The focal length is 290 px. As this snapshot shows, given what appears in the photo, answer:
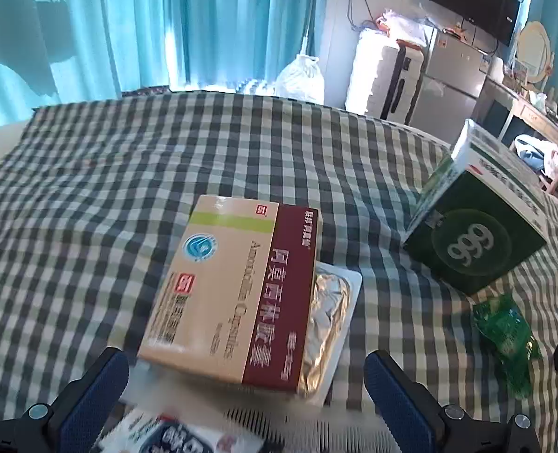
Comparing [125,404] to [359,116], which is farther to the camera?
[359,116]

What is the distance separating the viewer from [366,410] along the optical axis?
131mm

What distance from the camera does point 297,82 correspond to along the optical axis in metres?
1.256

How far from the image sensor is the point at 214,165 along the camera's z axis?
0.227 metres

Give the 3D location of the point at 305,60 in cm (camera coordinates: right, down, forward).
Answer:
(14.6, -80.5, 122.1)

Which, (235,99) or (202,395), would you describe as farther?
(235,99)

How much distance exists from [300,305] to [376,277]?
0.081m

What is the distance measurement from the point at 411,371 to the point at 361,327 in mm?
45

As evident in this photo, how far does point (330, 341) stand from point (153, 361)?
0.098 metres

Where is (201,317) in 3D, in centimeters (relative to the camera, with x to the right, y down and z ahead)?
(-3.5, 4.1, 12.1)

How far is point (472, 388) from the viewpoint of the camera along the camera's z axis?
0.142 m

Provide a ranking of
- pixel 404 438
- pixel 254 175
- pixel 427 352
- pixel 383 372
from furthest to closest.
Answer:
pixel 254 175 → pixel 427 352 → pixel 383 372 → pixel 404 438

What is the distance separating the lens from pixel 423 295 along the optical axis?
0.598 ft

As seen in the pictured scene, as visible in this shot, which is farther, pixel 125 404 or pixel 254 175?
pixel 254 175

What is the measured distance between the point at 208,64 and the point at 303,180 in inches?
73.72

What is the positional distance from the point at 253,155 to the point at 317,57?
1724mm

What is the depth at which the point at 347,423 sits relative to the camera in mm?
125

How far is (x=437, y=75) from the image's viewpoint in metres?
1.225

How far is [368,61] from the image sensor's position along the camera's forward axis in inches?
52.56

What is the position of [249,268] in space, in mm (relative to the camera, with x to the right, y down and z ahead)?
(-15, 21, 140)

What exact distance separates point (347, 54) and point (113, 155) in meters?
1.783

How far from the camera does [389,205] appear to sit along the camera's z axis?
230 millimetres

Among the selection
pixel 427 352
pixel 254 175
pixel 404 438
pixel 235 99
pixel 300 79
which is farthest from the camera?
pixel 300 79
